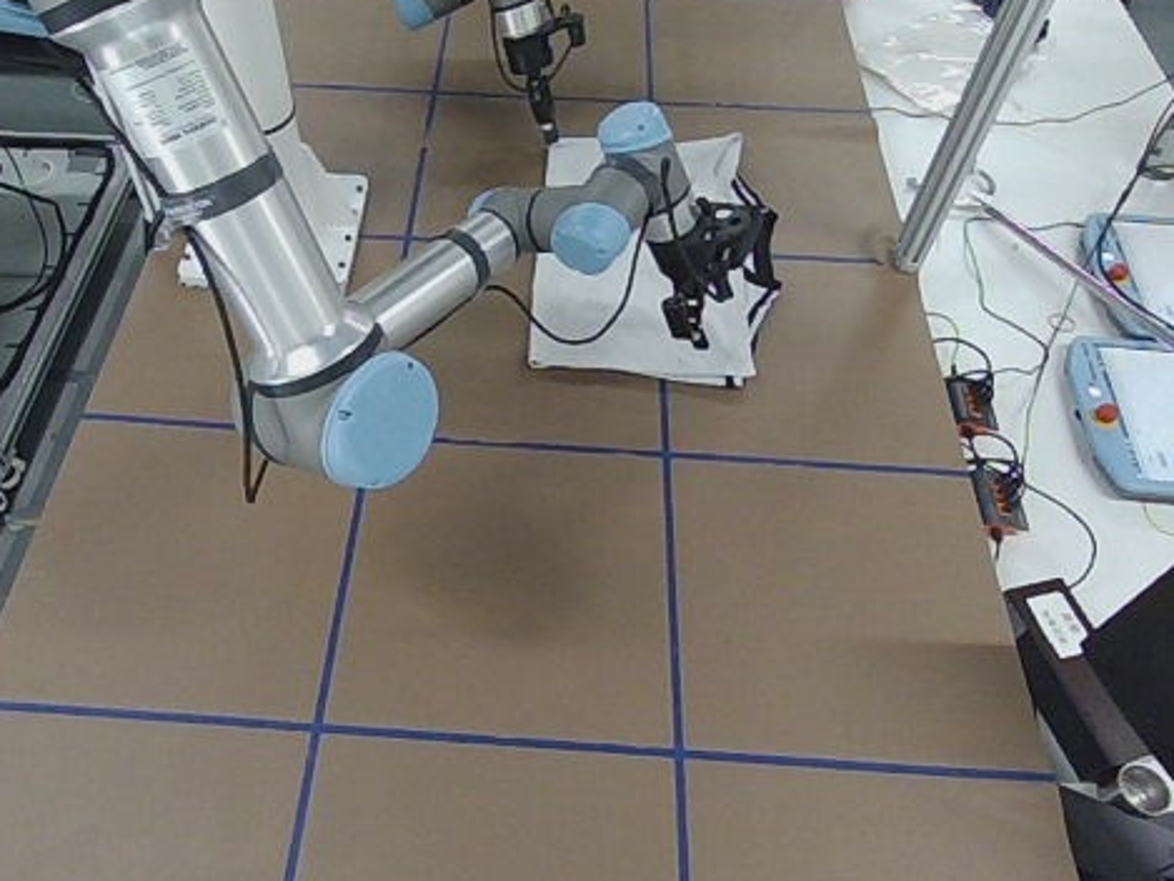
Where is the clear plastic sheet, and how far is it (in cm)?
(929, 51), 197.1 cm
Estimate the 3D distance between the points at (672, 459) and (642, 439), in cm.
5.0
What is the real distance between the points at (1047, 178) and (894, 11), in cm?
61.0
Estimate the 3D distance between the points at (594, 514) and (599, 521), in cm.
1.2
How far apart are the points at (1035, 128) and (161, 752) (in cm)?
192.2
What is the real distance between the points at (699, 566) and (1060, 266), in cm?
95.9
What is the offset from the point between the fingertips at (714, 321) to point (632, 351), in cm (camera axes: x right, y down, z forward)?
-9.6, 2.8, 9.4
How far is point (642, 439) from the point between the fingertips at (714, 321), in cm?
18.3
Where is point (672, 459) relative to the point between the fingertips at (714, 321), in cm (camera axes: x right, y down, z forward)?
-5.6, 18.3, 0.5
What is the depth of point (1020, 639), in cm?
110.9
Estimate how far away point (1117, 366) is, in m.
1.43
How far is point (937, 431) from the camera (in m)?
1.26
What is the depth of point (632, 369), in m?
1.31
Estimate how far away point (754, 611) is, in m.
1.11
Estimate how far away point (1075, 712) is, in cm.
108.2
